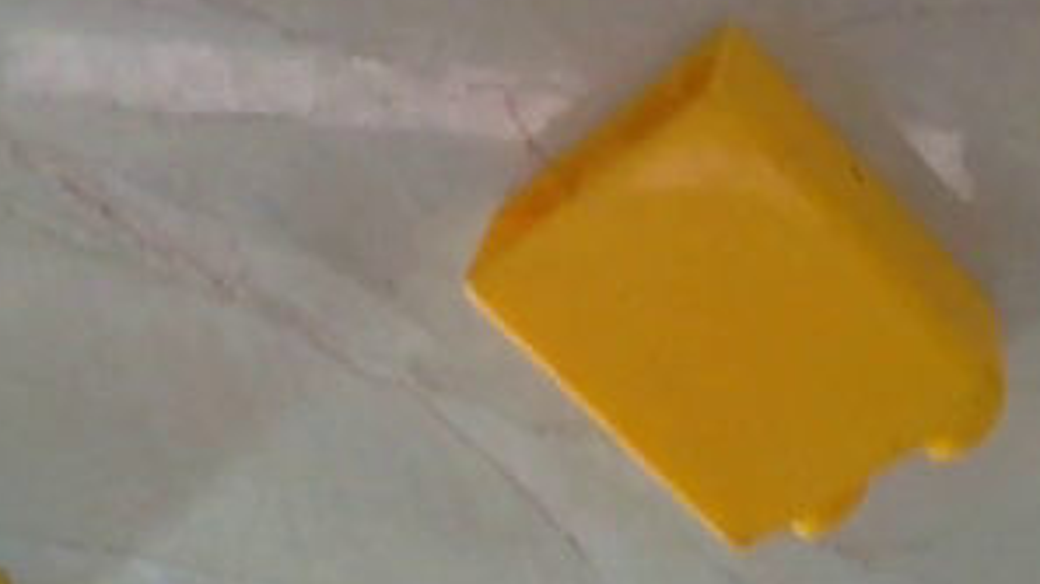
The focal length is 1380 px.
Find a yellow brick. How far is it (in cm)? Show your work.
Position in the image: (737, 288)
Opposite edges: (615, 436), (887, 189)
Apparent size = √((887 - 615)² + (436 - 189)²) = 367 px
True size ≈ 3.4 cm
Depth = focal length × true size / apparent size = 1380 × 3.4 / 367 = 12.8 cm
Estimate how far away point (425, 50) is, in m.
0.132
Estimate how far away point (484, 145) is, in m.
0.135
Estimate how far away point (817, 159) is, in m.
0.119
